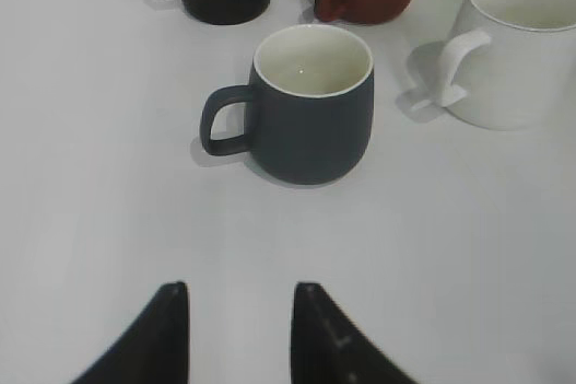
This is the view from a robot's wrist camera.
<question>To aim at the cup @ (307, 96), where should the TCP go, across and up or down? Roughly is fine. Answer in a sentence.</question>
<answer>Move 4 centimeters to the right and 1 centimeter up.</answer>
<question>What forward advance puts the fingertips level with the cup @ (307, 96)? Roughly is fine. Tell me briefly.</question>
<answer>Approximately 21 centimeters.</answer>
